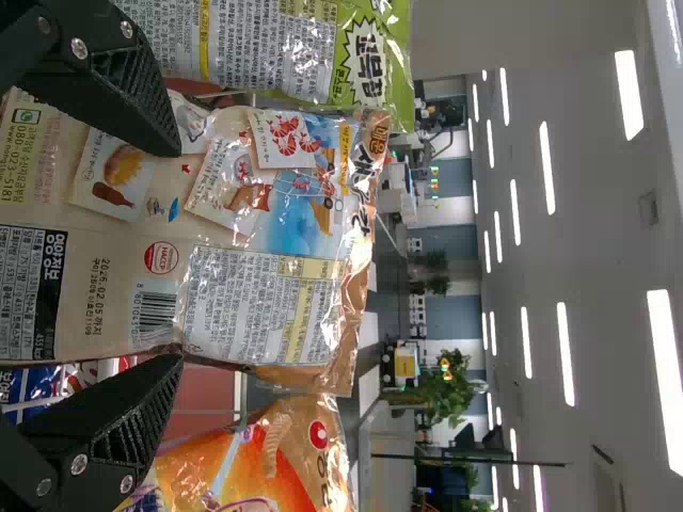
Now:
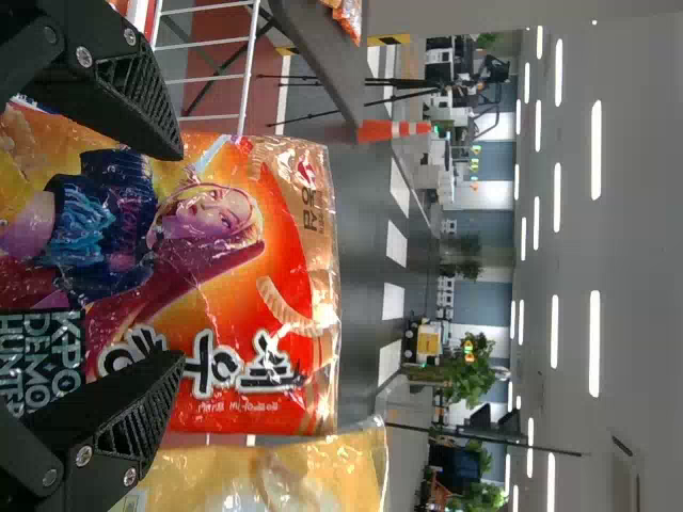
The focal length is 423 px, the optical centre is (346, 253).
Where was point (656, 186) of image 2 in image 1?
[606, 201]
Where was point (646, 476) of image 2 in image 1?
[627, 481]
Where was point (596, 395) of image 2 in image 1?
[572, 404]
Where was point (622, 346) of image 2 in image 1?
[591, 354]
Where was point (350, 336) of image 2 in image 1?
hidden
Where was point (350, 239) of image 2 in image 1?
hidden
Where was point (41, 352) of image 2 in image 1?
out of view
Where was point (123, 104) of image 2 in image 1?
on the gripper
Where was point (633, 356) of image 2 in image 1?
[602, 364]
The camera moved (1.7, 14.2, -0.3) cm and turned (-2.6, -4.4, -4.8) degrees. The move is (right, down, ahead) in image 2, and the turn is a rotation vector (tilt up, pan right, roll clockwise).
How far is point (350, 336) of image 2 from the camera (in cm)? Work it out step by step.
In image 1: hidden, so can't triangulate
Estimated depth ≈ 420.6 cm
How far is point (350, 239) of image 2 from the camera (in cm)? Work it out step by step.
In image 1: hidden, so can't triangulate
Estimated depth ≈ 407.8 cm
